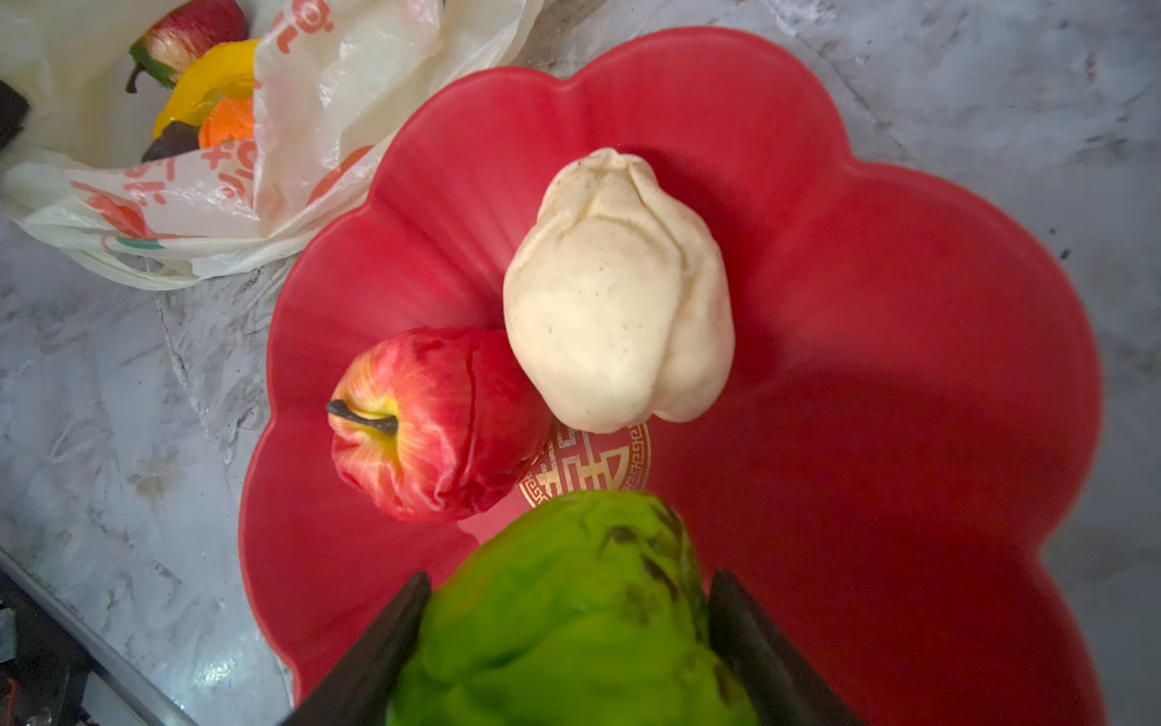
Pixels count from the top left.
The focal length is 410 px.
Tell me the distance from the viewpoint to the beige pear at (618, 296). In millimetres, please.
approx. 99 mm
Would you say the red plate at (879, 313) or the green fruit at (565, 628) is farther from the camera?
the red plate
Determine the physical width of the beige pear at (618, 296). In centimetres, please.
approx. 6.2 cm
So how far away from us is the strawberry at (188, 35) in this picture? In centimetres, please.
approx. 24.4 cm
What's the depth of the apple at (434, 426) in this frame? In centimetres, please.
approx. 11.5 cm
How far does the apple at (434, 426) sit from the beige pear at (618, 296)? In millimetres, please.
approx. 62 mm
